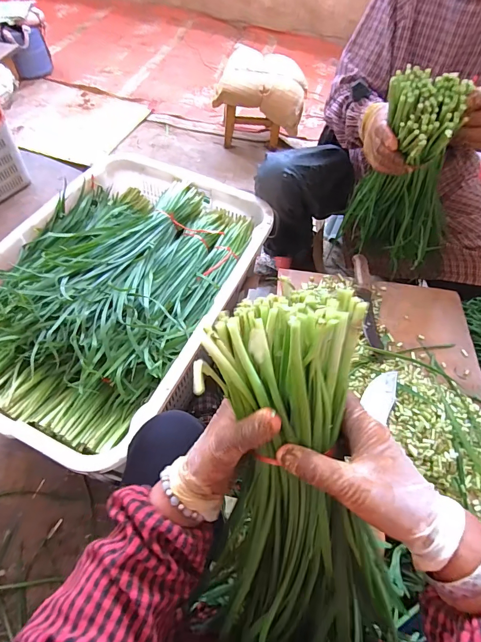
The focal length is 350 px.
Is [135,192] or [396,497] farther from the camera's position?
[135,192]

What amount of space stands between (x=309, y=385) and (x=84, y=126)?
1.767 metres

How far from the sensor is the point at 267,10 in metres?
2.011

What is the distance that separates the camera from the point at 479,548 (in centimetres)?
24.2

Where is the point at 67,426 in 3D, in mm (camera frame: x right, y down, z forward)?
(-288, 175, 589)

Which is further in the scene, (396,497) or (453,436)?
(453,436)

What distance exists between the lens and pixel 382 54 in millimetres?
763

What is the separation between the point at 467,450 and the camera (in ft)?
1.960

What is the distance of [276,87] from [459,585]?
1501mm

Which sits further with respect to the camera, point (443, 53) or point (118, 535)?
point (443, 53)

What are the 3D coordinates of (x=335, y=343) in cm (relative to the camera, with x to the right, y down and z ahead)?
(7.2, 1.7, 26.7)

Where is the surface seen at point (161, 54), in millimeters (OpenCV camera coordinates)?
(-442, -1493, 1984)

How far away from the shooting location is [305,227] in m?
1.000

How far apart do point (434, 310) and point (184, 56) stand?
201.7cm

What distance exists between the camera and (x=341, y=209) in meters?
0.937

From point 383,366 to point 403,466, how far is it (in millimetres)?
447

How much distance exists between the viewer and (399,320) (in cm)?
74.9

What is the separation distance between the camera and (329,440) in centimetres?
29.7

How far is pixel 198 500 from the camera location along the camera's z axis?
0.311 metres

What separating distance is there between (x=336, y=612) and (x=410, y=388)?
1.402ft

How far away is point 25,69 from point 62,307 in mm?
1830

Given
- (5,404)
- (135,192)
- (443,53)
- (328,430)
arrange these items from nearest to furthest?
(328,430) → (5,404) → (443,53) → (135,192)

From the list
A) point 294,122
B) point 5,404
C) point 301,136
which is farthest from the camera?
point 301,136
